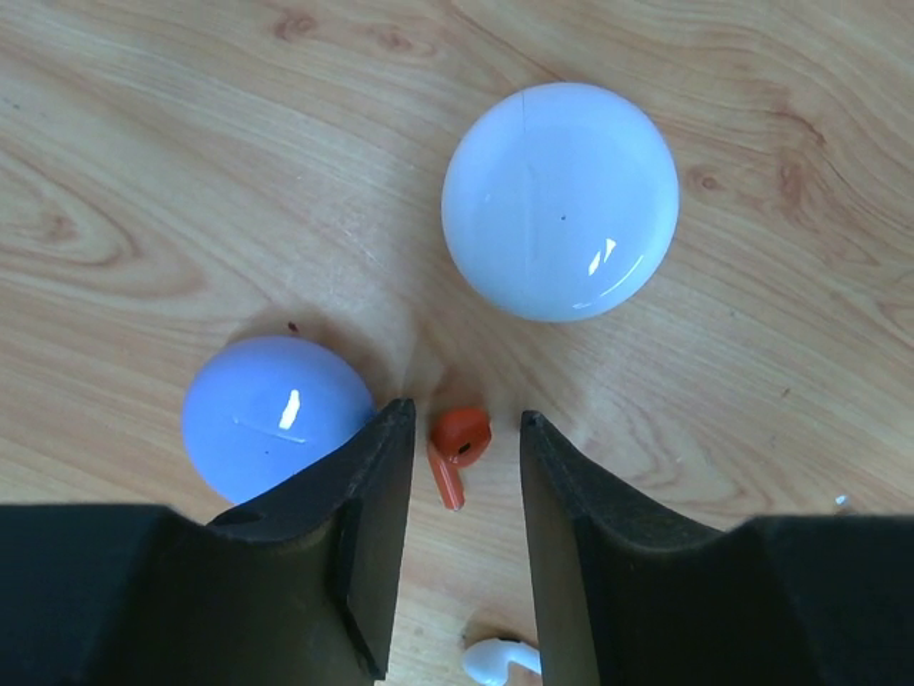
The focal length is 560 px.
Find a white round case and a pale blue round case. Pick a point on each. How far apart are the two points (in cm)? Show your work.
White round case: pixel (560, 200), depth ≈ 11.1 cm
Pale blue round case: pixel (264, 422), depth ≈ 13.2 cm
Difference in the image plane ≈ 8.1 cm
Depth difference = 13.2 - 11.1 = 2.1 cm
Straight-line distance = √(difference in the image plane² + depth difference²) = √(8.1² + 2.1²) = 8.4 cm
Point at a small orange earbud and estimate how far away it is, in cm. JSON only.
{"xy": [457, 452], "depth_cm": 15.0}
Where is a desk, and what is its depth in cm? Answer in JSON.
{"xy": [129, 157], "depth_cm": 13.1}
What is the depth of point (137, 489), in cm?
16.8
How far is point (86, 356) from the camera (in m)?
0.151
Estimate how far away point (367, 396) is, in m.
0.140
